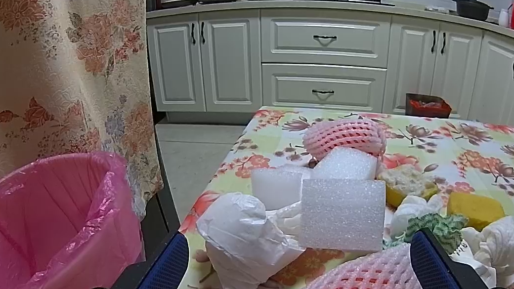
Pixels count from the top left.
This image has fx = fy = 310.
Input: Horizontal direction for moving the white foam block at (341, 211) to the pink bag at (52, 231)? (left/right)
Output: Left.
Input: I'm curious, is the white foam block at (341, 211) wider than 8 centimeters?
Output: No.
